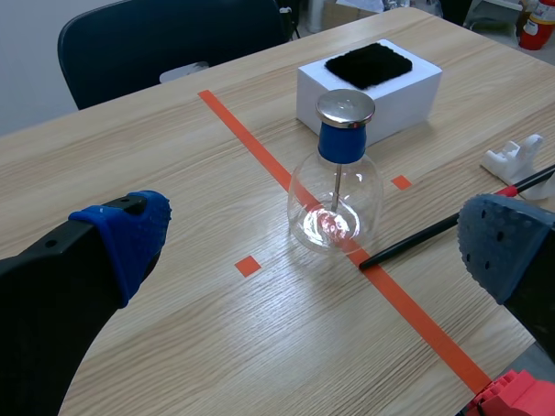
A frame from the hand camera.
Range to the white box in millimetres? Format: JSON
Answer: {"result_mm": 464}
